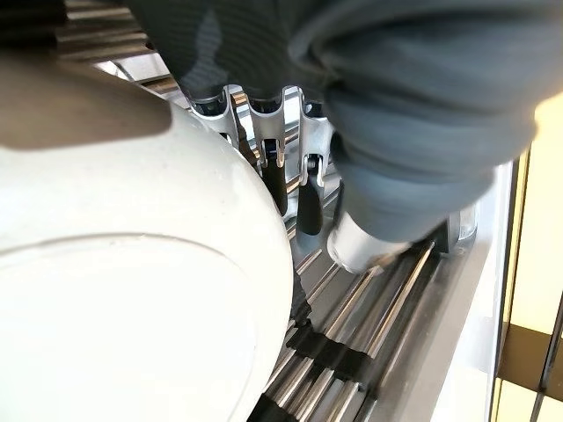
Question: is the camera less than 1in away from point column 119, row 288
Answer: Nope.

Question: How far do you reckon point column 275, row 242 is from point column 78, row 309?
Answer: ~2.3in

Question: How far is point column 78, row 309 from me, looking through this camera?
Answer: I'd estimate 2.5in.

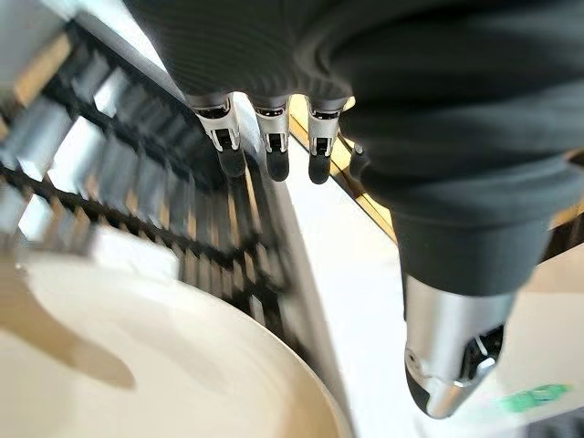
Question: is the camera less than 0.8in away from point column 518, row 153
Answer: Nope.

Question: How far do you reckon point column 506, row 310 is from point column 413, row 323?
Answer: ~0.8in

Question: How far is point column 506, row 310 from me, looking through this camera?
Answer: I'd estimate 2.5in.

